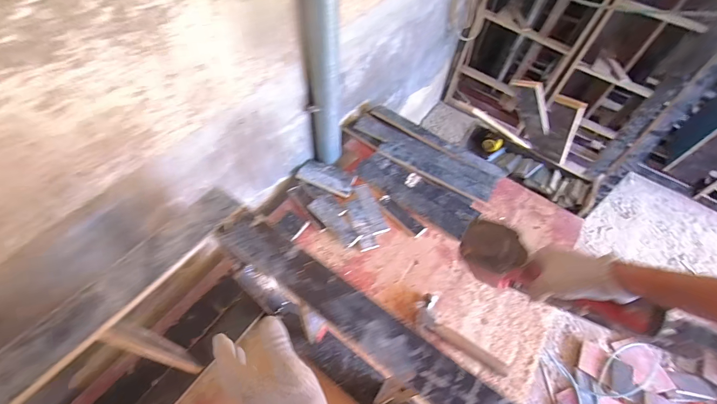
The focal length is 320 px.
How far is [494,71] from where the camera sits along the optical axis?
82.06 inches

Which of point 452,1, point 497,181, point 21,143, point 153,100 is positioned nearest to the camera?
point 21,143

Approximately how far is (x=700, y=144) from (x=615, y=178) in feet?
1.400

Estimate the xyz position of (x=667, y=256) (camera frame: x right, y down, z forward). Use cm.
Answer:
(166.3, 29.5, 174.5)

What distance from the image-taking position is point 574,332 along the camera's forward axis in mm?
1459

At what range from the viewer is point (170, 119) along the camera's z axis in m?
0.576

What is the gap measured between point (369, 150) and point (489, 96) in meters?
1.314

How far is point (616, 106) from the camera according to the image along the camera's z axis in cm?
179.9

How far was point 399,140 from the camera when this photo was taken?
1.144m

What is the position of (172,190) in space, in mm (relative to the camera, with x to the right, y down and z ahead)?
(-377, -22, 656)

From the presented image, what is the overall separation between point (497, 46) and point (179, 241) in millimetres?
2065

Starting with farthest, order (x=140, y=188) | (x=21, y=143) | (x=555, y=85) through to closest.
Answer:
1. (x=555, y=85)
2. (x=140, y=188)
3. (x=21, y=143)

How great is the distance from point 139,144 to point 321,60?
17.18 inches

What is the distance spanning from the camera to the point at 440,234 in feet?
3.079

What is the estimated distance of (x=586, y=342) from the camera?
1.440 metres

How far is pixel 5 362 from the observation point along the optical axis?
361 mm

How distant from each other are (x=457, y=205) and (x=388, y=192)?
0.699 ft

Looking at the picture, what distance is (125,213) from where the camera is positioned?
0.595 metres

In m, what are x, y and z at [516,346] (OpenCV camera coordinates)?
(0.395, 0.360, 0.807)

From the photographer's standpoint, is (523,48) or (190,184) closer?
(190,184)

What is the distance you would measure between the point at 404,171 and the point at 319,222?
0.323 m

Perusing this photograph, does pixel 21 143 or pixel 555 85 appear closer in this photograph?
pixel 21 143

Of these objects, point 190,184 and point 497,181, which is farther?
point 497,181
